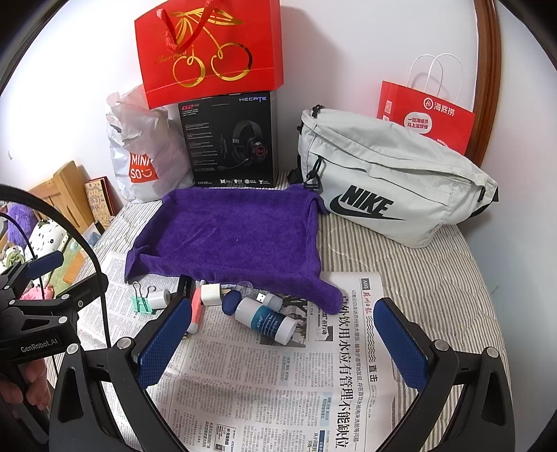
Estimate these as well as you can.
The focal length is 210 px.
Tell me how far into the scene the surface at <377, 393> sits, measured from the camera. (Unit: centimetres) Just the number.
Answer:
18.9
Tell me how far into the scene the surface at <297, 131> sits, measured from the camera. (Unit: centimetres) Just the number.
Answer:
49.3
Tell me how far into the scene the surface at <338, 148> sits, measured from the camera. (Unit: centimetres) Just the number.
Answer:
36.0
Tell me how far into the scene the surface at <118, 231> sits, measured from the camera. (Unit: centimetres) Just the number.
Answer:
41.9
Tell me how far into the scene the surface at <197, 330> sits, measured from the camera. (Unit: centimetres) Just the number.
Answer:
26.6
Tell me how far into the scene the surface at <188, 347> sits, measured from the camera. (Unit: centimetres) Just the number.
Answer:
24.6
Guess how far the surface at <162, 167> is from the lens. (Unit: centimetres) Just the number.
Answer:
41.9
